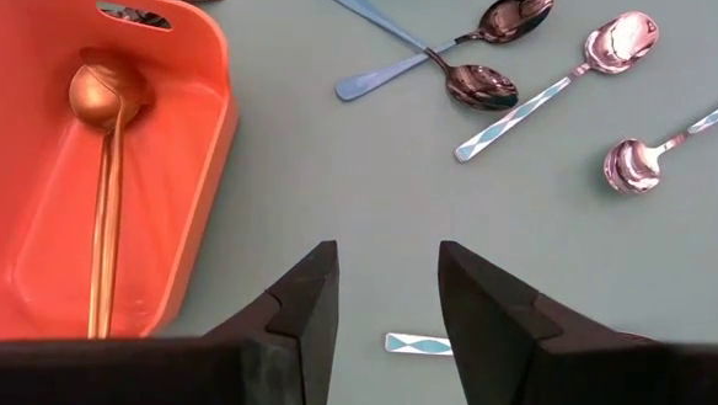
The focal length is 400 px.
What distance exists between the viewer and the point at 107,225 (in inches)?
9.63

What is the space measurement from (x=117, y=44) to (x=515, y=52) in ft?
0.93

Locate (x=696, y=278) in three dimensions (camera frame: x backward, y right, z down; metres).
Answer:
(-0.269, 0.225, 0.051)

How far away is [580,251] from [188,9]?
285 mm

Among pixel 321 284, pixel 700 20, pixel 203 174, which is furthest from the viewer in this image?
pixel 700 20

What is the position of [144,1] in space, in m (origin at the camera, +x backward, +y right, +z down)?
(-0.219, -0.120, -0.112)

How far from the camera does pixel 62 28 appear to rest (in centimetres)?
24.5

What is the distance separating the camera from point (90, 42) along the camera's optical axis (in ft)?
0.85

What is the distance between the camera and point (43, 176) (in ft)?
0.89

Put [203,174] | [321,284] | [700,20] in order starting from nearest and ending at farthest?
[321,284]
[203,174]
[700,20]

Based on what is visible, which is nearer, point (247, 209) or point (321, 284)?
point (321, 284)

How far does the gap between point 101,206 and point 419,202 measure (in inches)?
8.17

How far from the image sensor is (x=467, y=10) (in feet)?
1.02

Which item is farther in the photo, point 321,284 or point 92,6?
point 92,6

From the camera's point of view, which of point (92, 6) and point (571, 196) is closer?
point (92, 6)

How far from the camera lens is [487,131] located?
28.4 centimetres

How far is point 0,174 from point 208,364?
1.002 feet

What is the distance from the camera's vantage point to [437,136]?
0.945 ft

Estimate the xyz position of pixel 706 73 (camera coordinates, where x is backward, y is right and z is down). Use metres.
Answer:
(-0.302, 0.260, -0.097)

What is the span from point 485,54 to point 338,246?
18.2 centimetres

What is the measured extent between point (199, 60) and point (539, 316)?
26.2 cm

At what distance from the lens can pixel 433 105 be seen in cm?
29.3

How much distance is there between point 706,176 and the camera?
0.933ft
